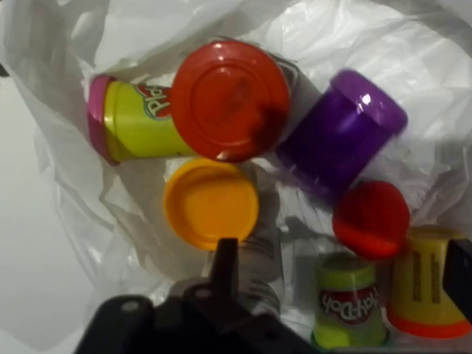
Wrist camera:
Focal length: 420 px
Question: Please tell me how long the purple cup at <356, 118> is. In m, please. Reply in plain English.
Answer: Looks like 0.063 m.

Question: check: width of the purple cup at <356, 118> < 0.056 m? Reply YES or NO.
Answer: YES

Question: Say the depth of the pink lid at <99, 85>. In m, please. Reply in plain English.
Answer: Looks like 0.220 m.

